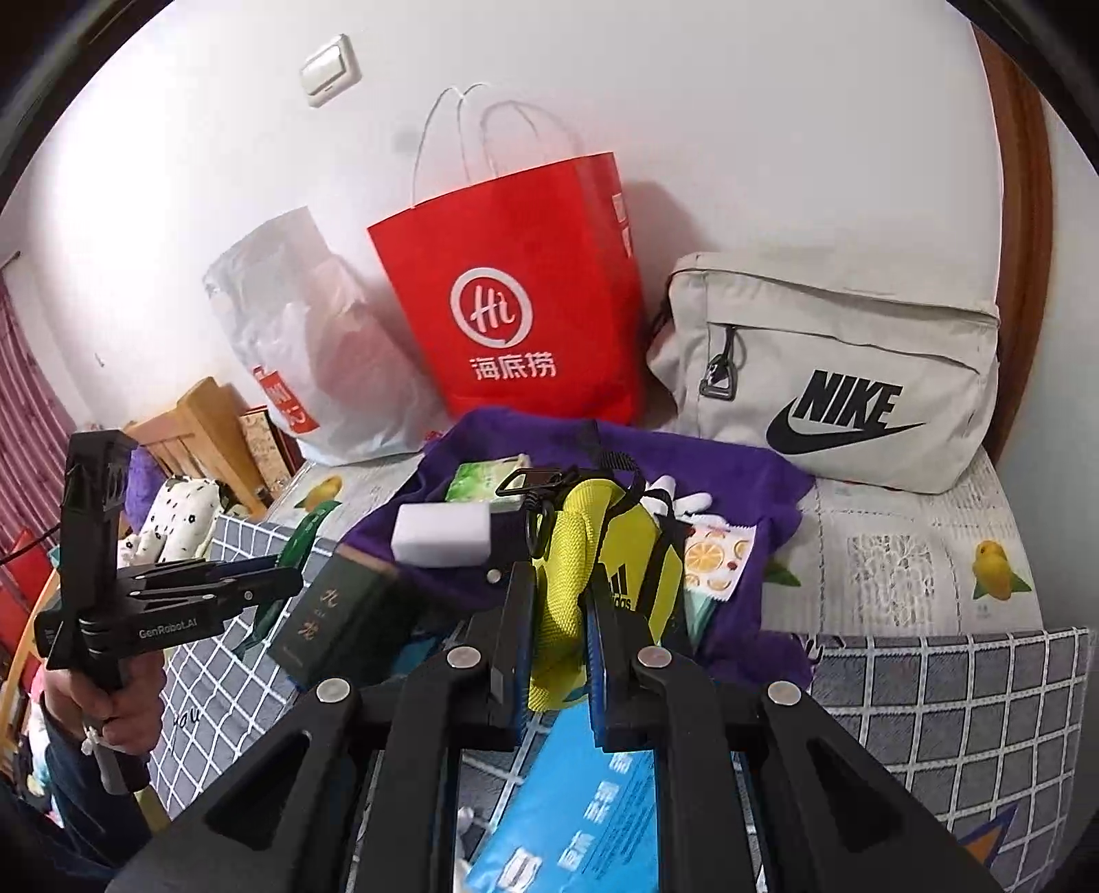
(1) Tell me the x, y and z of the blue tissue pack as seen from the camera, in inches, with x right, y up, z backward.
Solution: (0.4, -6.7, -5.6)
(2) How many inches is the white sponge from the camera along each axis? The axes are x right, y up, z backward; give signed x, y, z.
Solution: (-4.0, -2.1, -12.9)
